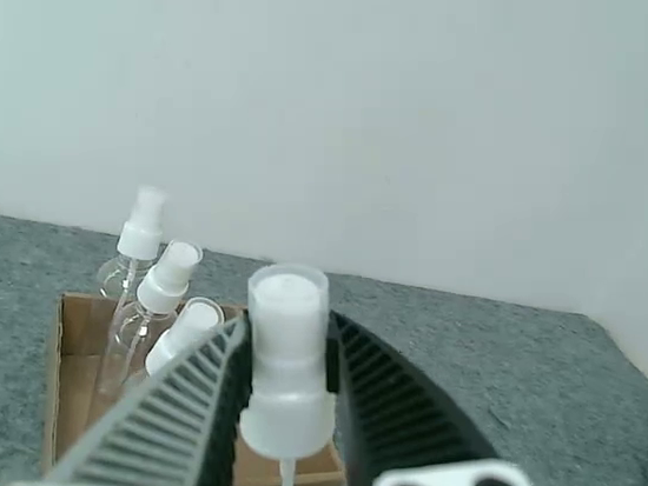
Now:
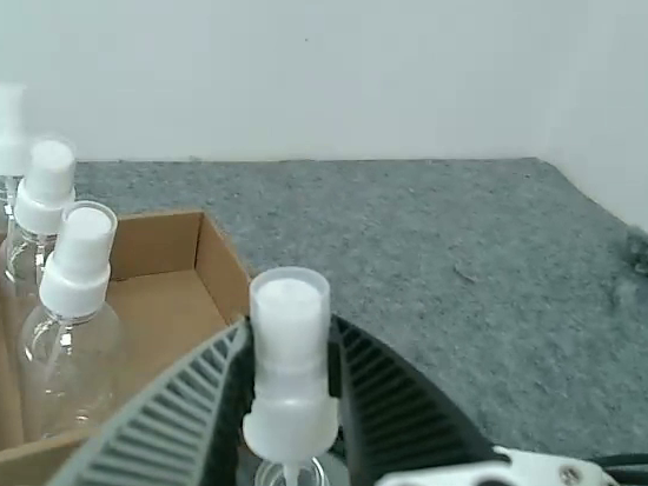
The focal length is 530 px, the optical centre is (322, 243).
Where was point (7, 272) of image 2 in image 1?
[116, 335]
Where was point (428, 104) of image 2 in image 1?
[485, 247]
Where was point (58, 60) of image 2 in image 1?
[179, 162]
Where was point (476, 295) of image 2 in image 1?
[508, 442]
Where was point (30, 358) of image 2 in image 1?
hidden
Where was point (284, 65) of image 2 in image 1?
[362, 194]
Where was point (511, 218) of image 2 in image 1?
[553, 371]
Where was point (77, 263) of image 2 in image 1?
[187, 343]
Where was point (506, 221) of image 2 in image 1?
[547, 373]
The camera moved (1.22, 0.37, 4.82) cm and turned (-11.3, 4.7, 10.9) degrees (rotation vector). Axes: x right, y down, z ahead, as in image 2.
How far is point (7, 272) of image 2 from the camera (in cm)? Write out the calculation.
In image 1: (116, 335)
Lens distortion: small
Corrected for the turn = (116, 335) rotated by (11.3, -4.7, -10.9) degrees = (81, 273)
Disparity in x = 81 - 7 = 74 px
Pixels from centre = 81 - 322 = -241 px
Depth = (focal length × move right - pixels from centre × move ahead) / disparity = (530 × 1.22 - (-241) × 4.82) / 74 = (646.6 - (-1161.62)) / 74 = 1808.22 / 74 = 24.4 cm
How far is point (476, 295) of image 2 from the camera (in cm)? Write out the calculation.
In image 1: (508, 442)
Lens distortion: small
Corrected for the turn = (508, 442) rotated by (11.3, -4.7, -10.9) degrees = (475, 295)
Disparity in x = 475 - 476 = -1 px, too small to triangulate
Depth ≈ 48.0 cm
